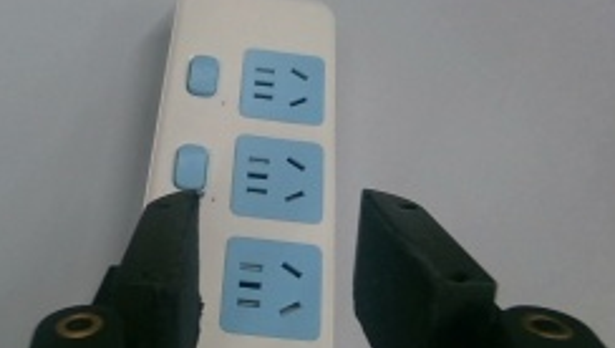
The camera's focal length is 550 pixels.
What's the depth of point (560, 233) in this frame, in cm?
approximately 26.0 cm

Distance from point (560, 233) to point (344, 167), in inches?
approximately 4.0 in

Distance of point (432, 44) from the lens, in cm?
approximately 29.3 cm

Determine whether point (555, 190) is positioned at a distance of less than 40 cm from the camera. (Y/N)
Y

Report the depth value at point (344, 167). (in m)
approximately 0.250 m

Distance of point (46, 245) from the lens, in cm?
approximately 20.4 cm

